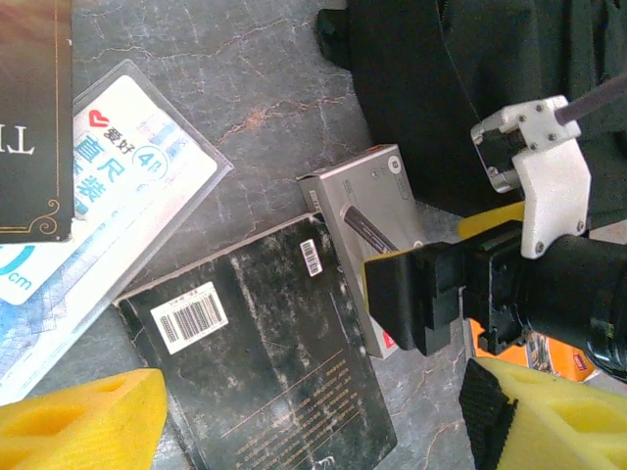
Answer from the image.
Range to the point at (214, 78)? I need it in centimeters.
Approx. 25.5cm.
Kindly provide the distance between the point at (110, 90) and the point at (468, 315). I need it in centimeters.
Approx. 23.7cm.
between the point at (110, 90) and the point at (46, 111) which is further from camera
The point at (110, 90).
